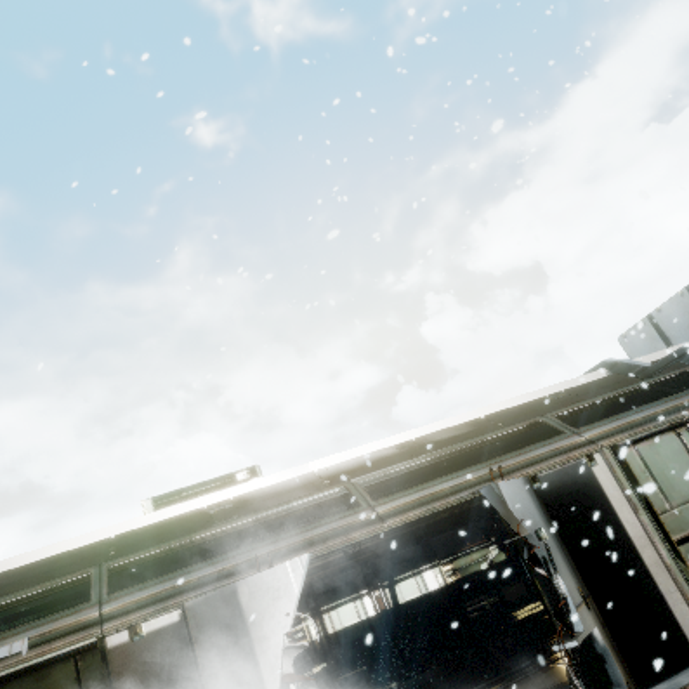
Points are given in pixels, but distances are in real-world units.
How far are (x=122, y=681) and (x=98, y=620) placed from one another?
2.44ft

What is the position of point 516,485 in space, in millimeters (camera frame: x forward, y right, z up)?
(7102, 2168, -1822)

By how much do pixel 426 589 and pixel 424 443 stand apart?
6435 millimetres

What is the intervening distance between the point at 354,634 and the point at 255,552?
848 centimetres

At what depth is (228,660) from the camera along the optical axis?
5548mm

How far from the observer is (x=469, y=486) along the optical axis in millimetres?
7800

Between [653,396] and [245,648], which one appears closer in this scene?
[245,648]

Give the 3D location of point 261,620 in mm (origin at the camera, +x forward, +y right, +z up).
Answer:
(5661, -885, -2928)

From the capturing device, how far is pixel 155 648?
5839 millimetres

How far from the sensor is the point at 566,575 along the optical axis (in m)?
6.78

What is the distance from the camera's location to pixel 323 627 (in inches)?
540

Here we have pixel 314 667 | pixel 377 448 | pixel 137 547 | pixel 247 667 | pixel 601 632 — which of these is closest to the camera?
pixel 247 667

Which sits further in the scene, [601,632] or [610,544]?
[610,544]

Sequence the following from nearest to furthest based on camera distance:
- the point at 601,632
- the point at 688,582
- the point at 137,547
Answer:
the point at 601,632, the point at 688,582, the point at 137,547

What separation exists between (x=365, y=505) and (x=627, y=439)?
3.95 meters

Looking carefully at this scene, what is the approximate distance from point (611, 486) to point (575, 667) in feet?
9.05

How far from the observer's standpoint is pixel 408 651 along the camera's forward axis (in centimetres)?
1360

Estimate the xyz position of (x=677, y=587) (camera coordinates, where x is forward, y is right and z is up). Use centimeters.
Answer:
(745, 440, -326)

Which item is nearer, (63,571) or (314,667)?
(63,571)

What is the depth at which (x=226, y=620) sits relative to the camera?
18.7ft

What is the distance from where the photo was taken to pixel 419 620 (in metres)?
14.3

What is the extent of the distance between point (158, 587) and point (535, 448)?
5.72 metres

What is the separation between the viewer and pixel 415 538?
47.0ft
